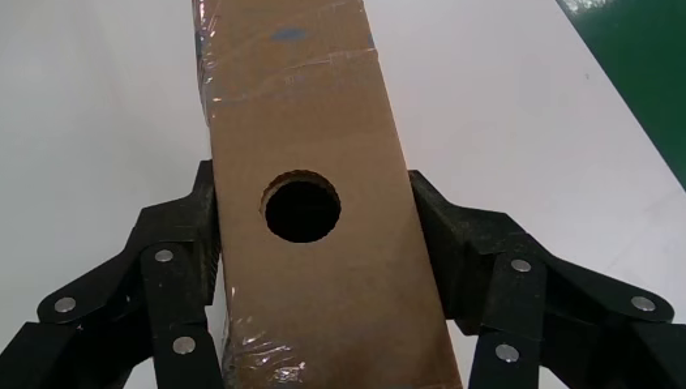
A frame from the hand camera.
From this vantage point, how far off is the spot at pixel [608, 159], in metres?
The spot at pixel [608, 159] sits about 0.460 m away.
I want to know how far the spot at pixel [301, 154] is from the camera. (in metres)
It's 0.148 m away.
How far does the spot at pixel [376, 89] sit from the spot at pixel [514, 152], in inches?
About 12.4 in apart.
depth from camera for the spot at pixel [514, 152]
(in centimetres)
I'd say 44.9 cm.
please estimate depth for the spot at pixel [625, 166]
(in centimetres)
The spot at pixel [625, 166] sits about 45.9 cm away.
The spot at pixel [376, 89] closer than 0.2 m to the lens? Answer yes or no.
yes
